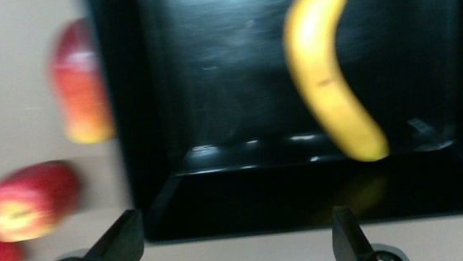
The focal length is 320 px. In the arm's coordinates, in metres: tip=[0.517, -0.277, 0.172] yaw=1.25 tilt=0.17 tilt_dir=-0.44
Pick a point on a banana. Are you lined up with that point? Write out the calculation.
Banana: at (331, 80)
Going straight down, the gripper lands at: (253, 109)
Gap right in the picture ≈ 0.072 m
Gap up in the picture ≈ 0.039 m
Picture right, in the arm's axes = (cos(yaw), sin(yaw)) = (cos(1.25), sin(1.25)) = (0.315, 0.949)
Picture up, in the arm's axes = (-sin(yaw), cos(yaw)) = (-0.949, 0.315)
Move = gap right * picture right + gap up * picture up = 0.072 * (0.315, 0.949) + 0.039 * (-0.949, 0.315) = (-0.014, 0.081) m
Goal = tip + move = (0.517, -0.277) + (-0.014, 0.081) = (0.503, -0.196) m
Length of the move = sqrt((-0.014)^2 + 0.081^2) = 0.082 m
Lined up (within 0.02 m)? 0.082 >= 0.02, so no
